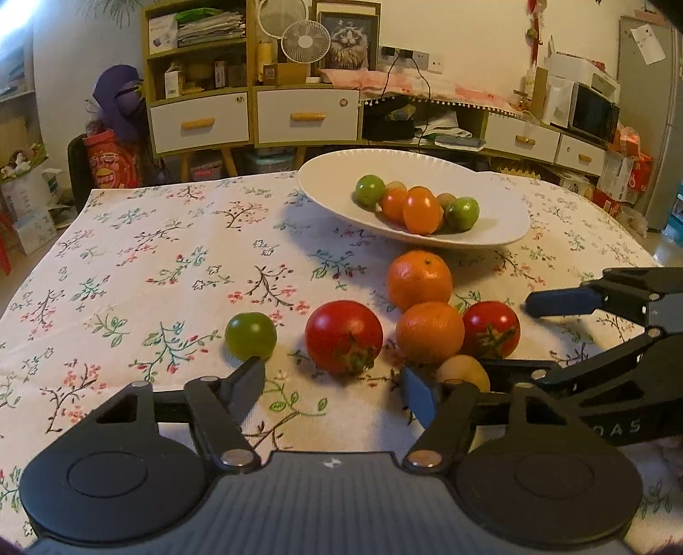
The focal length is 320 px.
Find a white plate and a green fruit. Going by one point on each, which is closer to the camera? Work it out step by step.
White plate: pixel (504, 222), depth ≈ 24.7 cm
Green fruit: pixel (251, 334), depth ≈ 15.7 cm
Compare the depths: 15.7 < 24.7
Closer to the camera: green fruit
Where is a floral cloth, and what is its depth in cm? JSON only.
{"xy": [149, 278], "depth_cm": 21.6}
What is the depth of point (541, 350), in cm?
17.2
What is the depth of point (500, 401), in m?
0.081
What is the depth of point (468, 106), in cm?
103.2
